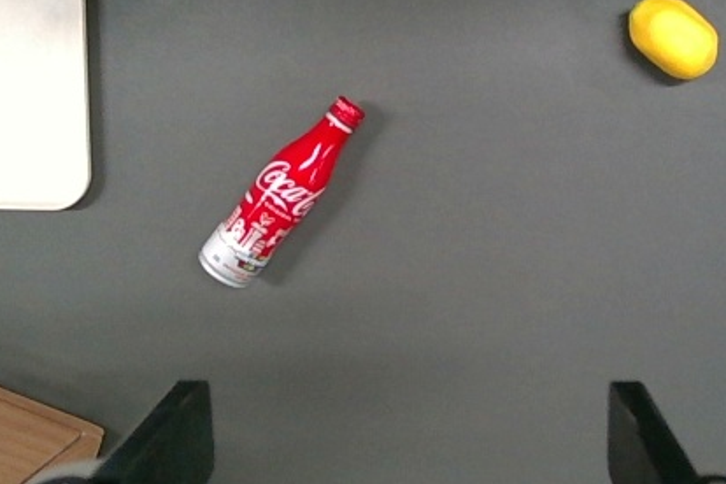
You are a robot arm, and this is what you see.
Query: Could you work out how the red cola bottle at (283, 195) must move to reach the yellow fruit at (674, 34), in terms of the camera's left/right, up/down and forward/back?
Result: 31.9 cm right, then 13.1 cm up, then 1.2 cm back.
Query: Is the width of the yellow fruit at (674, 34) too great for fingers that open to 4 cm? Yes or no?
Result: Yes.
